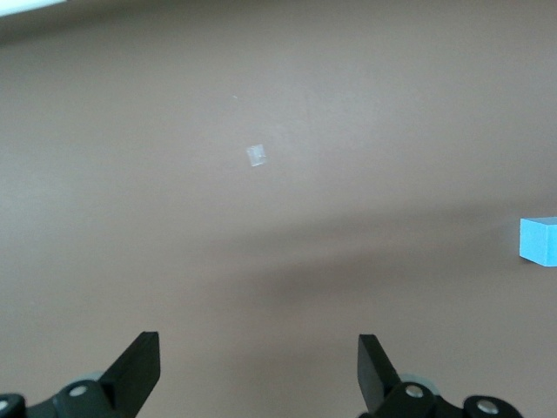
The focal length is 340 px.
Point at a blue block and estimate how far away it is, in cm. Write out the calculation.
Pixel: (538, 231)
Edges: (538, 218), (538, 263)
Apparent span = 263 - 218 = 45 px
Real span: about 6.7 cm
Depth = focal length * real span / apparent span = 340 * 6.7 / 45 = 50.6 cm
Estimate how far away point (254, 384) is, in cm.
58.6
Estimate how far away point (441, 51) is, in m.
0.472
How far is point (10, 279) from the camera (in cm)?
58.8
